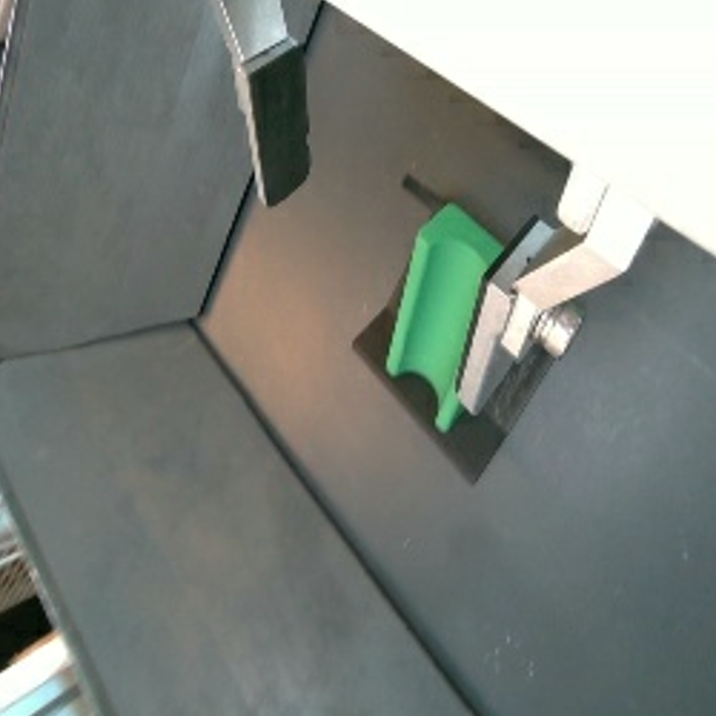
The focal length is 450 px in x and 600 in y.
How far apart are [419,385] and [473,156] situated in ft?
0.440

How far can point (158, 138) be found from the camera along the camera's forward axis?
0.400 meters

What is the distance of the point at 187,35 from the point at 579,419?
386mm

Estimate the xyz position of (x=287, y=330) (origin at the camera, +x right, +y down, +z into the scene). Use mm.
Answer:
(-66, -19, 421)

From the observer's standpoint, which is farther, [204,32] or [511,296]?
[204,32]

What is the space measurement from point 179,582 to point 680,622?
0.369 meters

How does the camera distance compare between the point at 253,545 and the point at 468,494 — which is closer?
the point at 468,494

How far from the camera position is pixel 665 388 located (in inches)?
11.19

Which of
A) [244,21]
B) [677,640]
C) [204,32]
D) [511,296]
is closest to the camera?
[511,296]

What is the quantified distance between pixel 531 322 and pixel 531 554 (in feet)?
0.859

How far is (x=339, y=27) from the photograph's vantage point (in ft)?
1.240

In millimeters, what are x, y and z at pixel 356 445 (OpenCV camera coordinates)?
(-1, 57, 393)

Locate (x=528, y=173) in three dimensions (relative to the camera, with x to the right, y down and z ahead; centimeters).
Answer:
(12.0, -9.8, 31.5)

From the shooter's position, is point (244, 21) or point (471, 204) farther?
point (471, 204)

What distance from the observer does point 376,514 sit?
0.388 meters

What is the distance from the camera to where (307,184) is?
15.83 inches

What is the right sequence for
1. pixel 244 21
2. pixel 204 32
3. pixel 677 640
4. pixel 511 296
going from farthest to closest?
1. pixel 204 32
2. pixel 677 640
3. pixel 244 21
4. pixel 511 296

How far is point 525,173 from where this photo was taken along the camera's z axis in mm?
316

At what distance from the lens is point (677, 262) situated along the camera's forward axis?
0.912ft

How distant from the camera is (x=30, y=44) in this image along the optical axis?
1.187 feet

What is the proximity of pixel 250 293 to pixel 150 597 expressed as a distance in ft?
0.727

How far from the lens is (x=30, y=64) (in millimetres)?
367

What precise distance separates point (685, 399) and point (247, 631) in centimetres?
34.0
